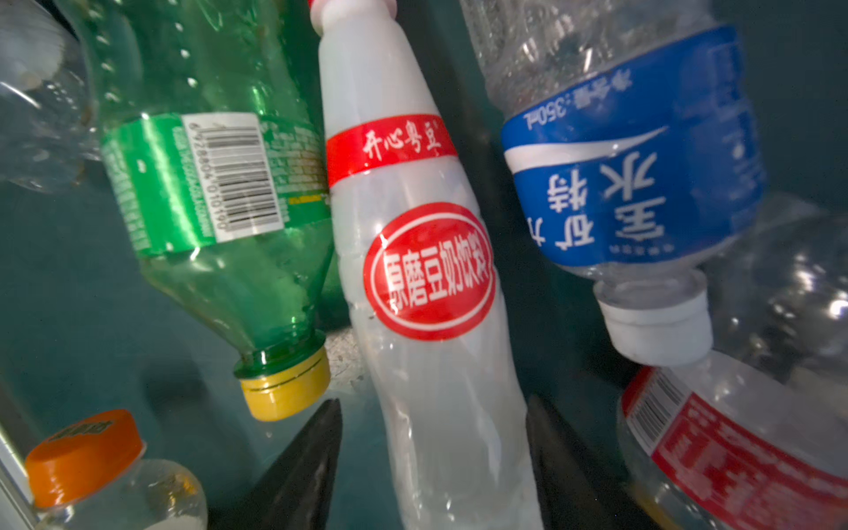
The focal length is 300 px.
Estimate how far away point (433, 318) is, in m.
0.081
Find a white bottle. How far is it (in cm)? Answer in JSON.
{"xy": [413, 247], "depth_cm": 8.1}
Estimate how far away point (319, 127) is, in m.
0.106
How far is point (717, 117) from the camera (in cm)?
6.7
